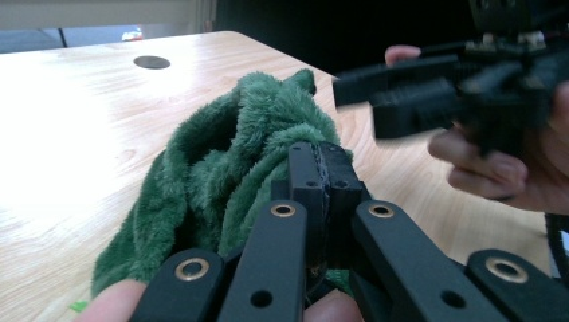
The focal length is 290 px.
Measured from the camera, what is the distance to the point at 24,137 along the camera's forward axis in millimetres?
242

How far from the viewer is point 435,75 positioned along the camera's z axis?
20.3 centimetres

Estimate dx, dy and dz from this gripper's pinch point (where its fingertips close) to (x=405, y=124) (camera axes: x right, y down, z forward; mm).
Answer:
(53, -26, 38)

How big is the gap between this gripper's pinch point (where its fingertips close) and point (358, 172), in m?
0.215

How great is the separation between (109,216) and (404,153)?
32.9 cm

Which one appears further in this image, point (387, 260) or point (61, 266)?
point (61, 266)

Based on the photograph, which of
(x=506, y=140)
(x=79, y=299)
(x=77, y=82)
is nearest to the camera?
(x=79, y=299)

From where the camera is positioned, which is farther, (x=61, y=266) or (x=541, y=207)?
(x=541, y=207)

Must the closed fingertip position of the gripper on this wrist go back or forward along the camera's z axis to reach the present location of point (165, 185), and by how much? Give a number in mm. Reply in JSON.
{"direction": "forward", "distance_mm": 27}

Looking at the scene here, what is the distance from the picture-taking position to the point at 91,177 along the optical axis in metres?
0.224

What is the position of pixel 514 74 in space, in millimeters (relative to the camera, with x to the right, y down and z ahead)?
(126, -47, 157)

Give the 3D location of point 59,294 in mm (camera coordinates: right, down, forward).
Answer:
(-120, 72, 155)

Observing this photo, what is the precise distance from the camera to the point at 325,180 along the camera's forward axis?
0.290 feet

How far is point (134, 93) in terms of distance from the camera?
0.338 m

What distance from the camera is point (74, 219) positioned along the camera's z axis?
0.193m

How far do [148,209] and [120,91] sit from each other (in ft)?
0.847

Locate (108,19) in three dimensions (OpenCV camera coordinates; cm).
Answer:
(-65.8, -53.1, 108.3)

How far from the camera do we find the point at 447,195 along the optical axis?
319 millimetres

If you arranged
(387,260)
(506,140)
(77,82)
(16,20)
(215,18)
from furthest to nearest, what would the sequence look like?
(215,18)
(16,20)
(77,82)
(506,140)
(387,260)

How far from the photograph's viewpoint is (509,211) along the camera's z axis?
12.68 inches

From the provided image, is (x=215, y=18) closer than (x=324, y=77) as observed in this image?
No

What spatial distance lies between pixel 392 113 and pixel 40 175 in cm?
24.9

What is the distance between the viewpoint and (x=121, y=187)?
0.735ft

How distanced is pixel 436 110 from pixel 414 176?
0.662ft

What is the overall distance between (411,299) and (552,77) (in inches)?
6.61

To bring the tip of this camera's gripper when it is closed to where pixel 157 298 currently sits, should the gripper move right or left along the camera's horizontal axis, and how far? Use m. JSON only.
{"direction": "left", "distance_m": 0.033}

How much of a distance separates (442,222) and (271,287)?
0.280 meters
